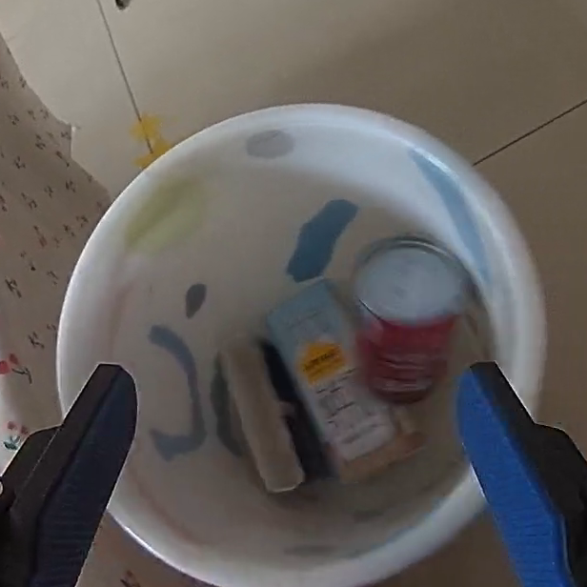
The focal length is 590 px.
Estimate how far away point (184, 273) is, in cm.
28.5
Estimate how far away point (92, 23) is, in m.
0.789
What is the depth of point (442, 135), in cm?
57.7
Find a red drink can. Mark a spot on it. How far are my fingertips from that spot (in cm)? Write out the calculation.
Where the fingertips would meet: pixel (303, 385), depth ≈ 12.9 cm
Red drink can: pixel (408, 285), depth ≈ 25.0 cm
Forward = object depth − fingertip depth = 25.0 − 12.9 = 12.1 cm
Right of the fingertips ≈ 4.6 cm
Down from the fingertips ≈ -1.0 cm
Total distance = √(forward² + right² + down²) = √(12.1² + 4.6² + (-1.0)²) = 13.0 cm
